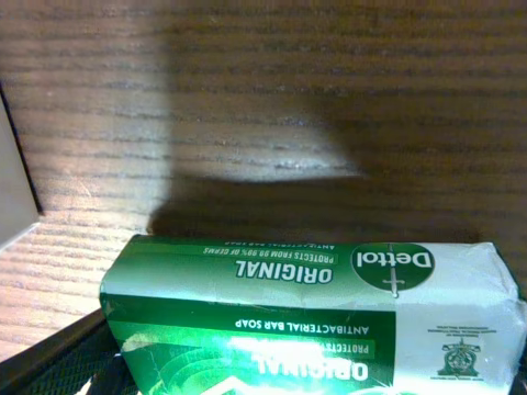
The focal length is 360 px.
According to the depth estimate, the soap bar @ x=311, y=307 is 2.6 inches from the camera.
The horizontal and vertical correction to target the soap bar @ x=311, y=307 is 0.0 inches right and 0.9 inches up.
